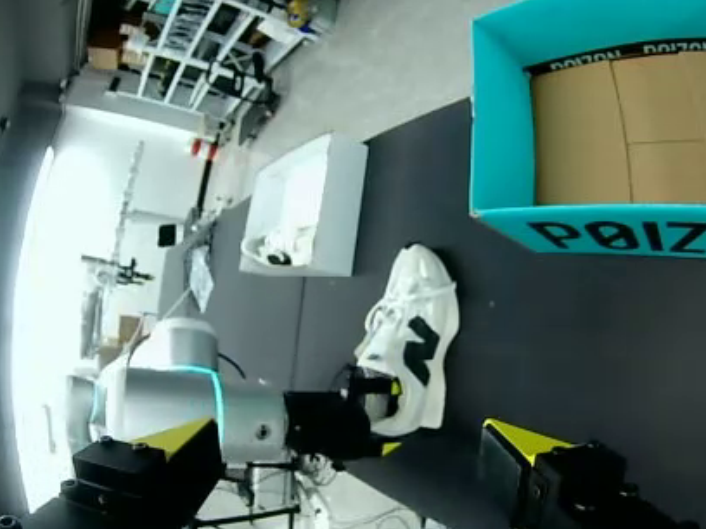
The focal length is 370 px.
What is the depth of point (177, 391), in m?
0.33
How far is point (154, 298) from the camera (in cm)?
433.2
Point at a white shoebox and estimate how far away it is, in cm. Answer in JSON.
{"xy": [305, 191], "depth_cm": 90.9}
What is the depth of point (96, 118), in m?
3.81
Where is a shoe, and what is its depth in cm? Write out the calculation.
Position in the image: (412, 322)
Opposite edges: (389, 436), (423, 247)
Apparent span = sqrt((423 - 389)**2 + (436 - 247)**2) = 192 px
Physical span ~ 27.9 cm
Distance = focal length * physical span / apparent span = 370 * 27.9 / 192 = 53.8 cm
